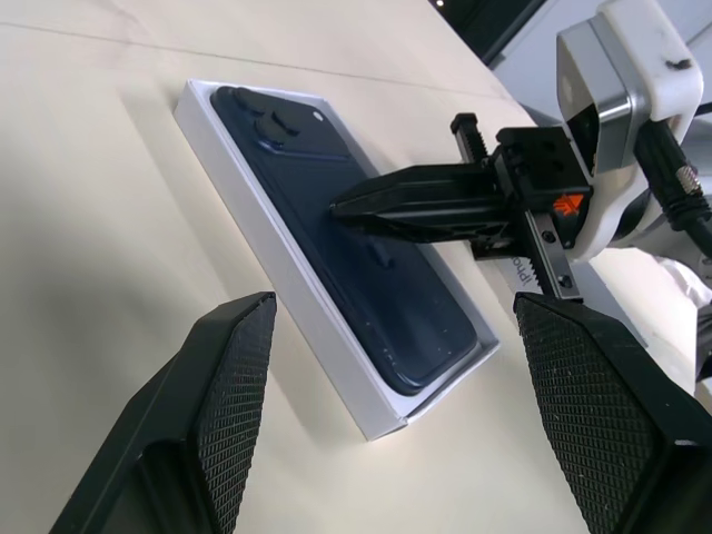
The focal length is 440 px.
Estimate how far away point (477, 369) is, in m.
0.236
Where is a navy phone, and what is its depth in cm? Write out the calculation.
Location: (394, 300)
Edge pixels: (242, 88), (442, 372)
Size in the image = √((442 − 242)² + (372 − 88)²) = 347 px
True size ≈ 16.1 cm
Distance = focal length × true size / size in the image = 440 × 16.1 / 347 = 20.4 cm
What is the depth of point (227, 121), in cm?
19.6
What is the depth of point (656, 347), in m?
0.419
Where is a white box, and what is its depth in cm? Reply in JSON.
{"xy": [379, 411], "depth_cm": 16.0}
